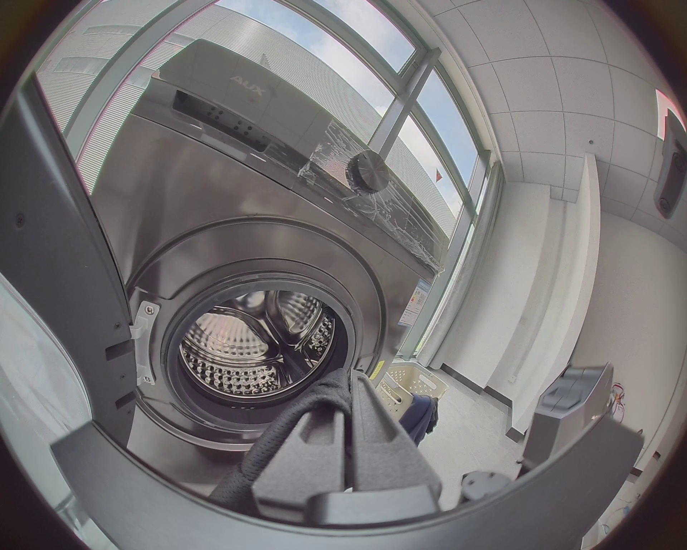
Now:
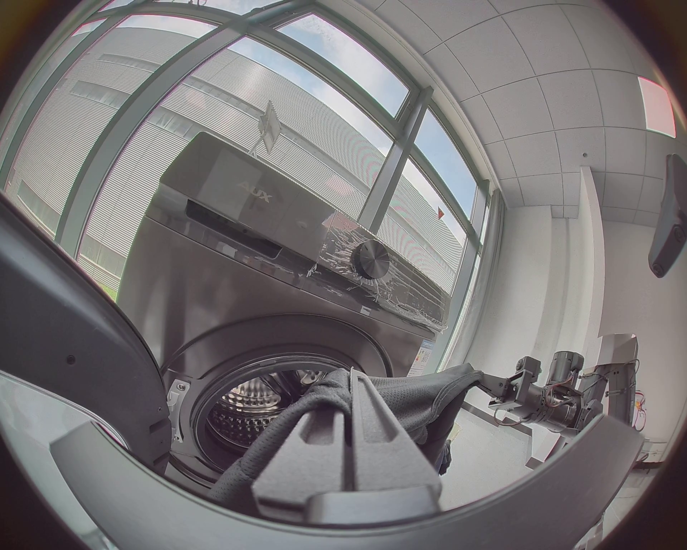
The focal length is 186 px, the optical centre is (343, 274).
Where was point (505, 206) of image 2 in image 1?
[504, 179]
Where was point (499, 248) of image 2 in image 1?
[494, 220]
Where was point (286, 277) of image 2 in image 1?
[276, 174]
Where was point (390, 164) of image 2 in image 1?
[388, 120]
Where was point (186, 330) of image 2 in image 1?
[160, 235]
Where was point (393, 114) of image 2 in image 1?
[396, 69]
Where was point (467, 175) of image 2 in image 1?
[469, 142]
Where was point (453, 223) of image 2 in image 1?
[450, 189]
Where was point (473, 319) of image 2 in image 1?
[462, 286]
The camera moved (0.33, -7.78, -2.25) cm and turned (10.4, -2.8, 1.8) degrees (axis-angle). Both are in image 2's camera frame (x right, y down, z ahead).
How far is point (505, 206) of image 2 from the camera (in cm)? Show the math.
Same point in image 1: (504, 179)
Lens distortion: too large to triangulate
Estimated depth ~ 219.6 cm
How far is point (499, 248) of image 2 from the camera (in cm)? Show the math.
Same point in image 1: (494, 220)
Lens distortion: too large to triangulate
Estimated depth ~ 204.2 cm
